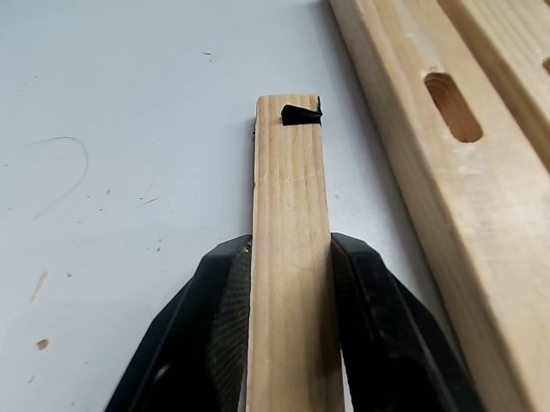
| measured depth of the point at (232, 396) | 2.7 inches. |
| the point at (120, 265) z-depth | 4.2 inches. |
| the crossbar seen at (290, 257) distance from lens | 3.5 inches. |
